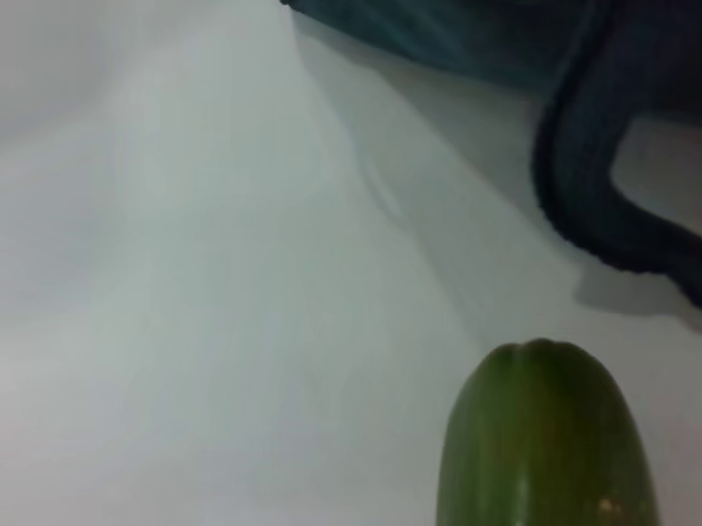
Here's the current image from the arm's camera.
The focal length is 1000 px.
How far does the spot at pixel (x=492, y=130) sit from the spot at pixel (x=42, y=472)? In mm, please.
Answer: 139 mm
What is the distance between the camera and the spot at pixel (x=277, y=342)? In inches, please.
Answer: 9.7 in
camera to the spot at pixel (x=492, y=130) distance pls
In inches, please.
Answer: 10.0 in
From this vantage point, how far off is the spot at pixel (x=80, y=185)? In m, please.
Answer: 0.270 m
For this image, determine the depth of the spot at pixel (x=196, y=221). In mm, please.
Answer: 262 mm
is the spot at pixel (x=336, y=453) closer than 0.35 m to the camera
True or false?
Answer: true
